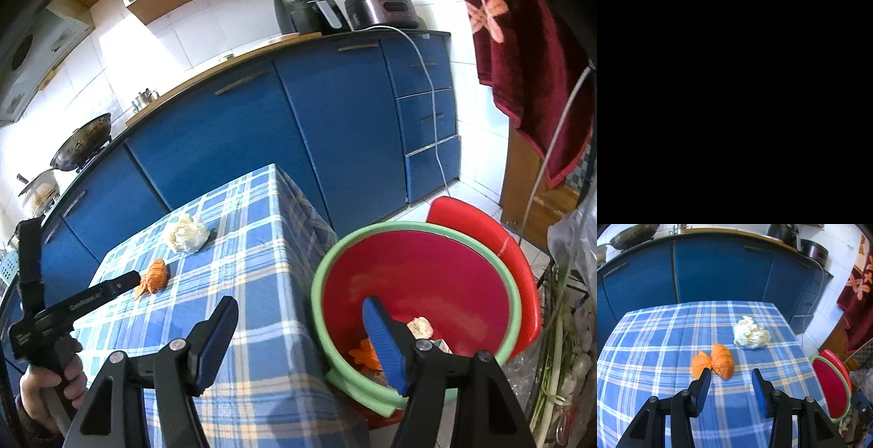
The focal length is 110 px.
**Question:** Is the orange twisted plastic wrapper at pixel (714, 360) or the spot at (757, 283) the nearer one? Answer in JSON.
**Answer:** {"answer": "orange twisted plastic wrapper at pixel (714, 360)"}

**Question:** what is distance of the blue-and-white checked tablecloth at pixel (661, 363) to the camera
[cm] Answer in JSON.
**Answer:** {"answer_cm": 17.2}

**Question:** Depth of the white crumpled paper wad at pixel (750, 334) from the viewer? [cm] Answer in JSON.
**Answer:** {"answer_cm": 19.6}

**Question:** For the spot at (791, 324) and the spot at (740, 269), how much farther from the camera is the first? [cm] Answer in JSON.
**Answer:** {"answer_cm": 49.2}

**Question:** What is the Euclidean distance between the spot at (791, 324) and the blue-and-white checked tablecloth at pixel (661, 363)? [cm] Answer in JSON.
**Answer:** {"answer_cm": 103.6}

**Question:** What's the z-distance of the spot at (734, 364) from the camera? [cm] Answer in JSON.
**Answer:** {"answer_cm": 19.3}

**Question:** If you measured straight from the orange twisted plastic wrapper at pixel (714, 360) to the white crumpled paper wad at pixel (750, 334) with a ruler, what would you get? [cm] Answer in JSON.
**Answer:** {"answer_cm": 7.6}

